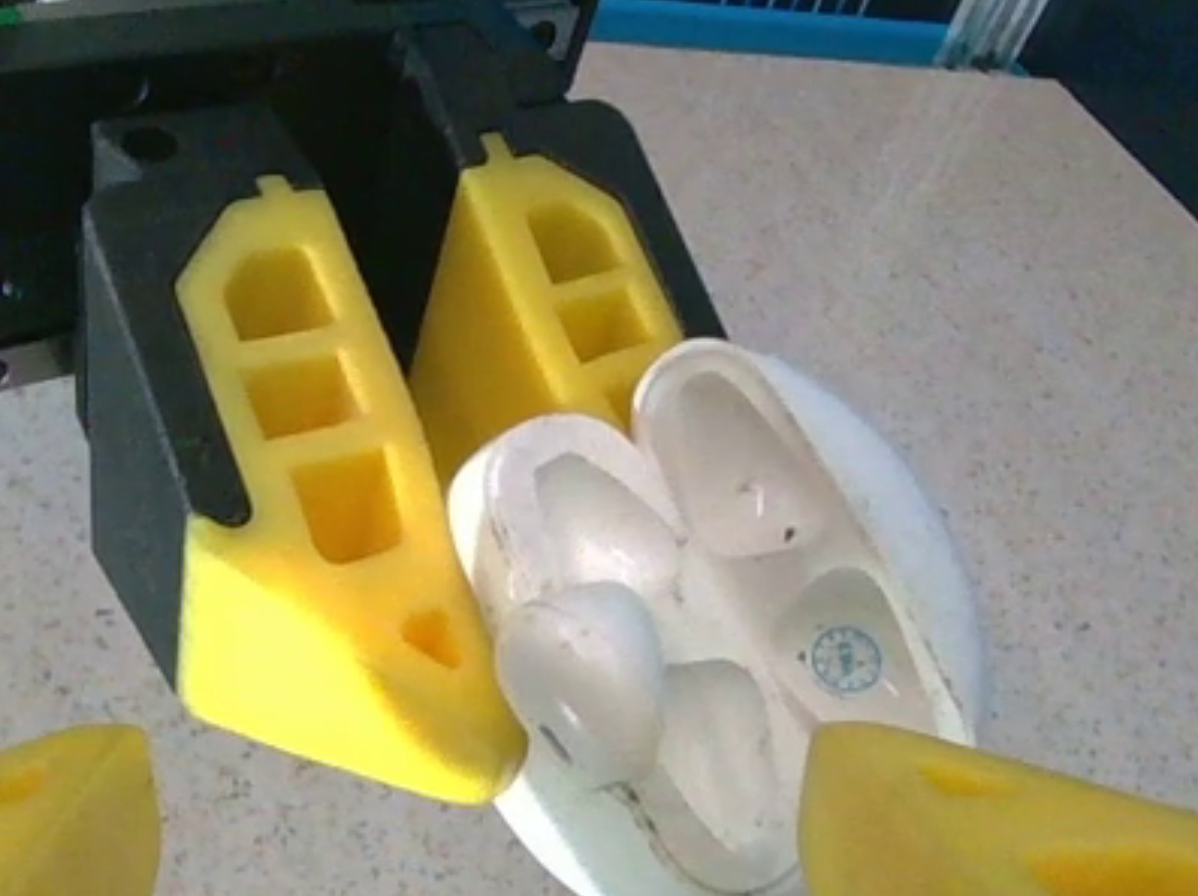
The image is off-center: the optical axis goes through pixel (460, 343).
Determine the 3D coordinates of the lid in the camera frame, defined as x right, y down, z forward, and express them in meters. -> [0.025, 0.023, 0.114]
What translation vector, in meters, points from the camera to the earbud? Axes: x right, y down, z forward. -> [0.010, 0.025, 0.096]
